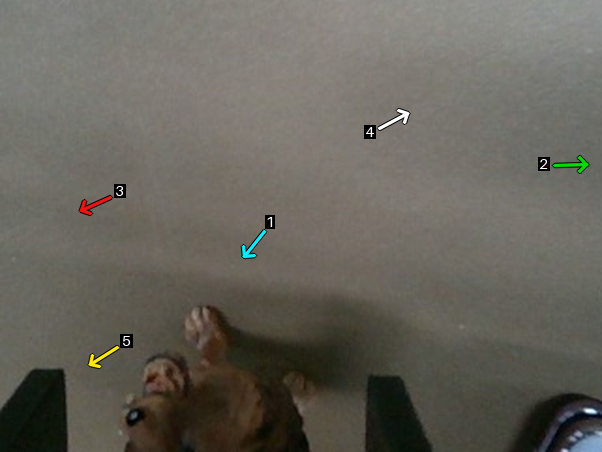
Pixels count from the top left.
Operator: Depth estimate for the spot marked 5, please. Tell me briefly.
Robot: About 19.5 cm.
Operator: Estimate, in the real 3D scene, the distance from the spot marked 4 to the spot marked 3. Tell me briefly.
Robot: Close to 8.4 cm.
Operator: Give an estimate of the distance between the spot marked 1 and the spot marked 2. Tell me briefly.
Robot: 8.4 cm or so.
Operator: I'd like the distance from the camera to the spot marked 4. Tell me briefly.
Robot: Approximately 16.9 cm.
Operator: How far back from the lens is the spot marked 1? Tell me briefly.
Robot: The depth is 18.2 cm.
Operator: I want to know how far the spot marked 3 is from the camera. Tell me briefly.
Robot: The depth is 18.1 cm.
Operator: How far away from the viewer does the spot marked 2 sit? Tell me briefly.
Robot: 17.1 cm or so.
